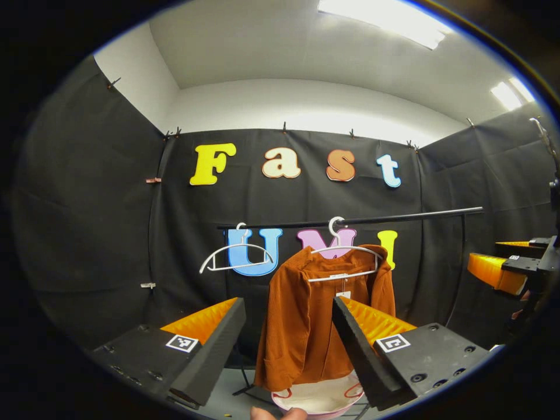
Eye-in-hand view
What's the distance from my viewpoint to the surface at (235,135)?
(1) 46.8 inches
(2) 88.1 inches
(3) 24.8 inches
1
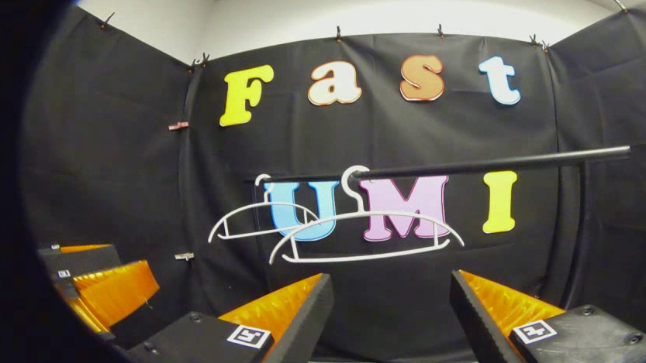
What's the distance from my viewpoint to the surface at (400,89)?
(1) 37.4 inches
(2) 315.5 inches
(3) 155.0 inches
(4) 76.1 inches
1
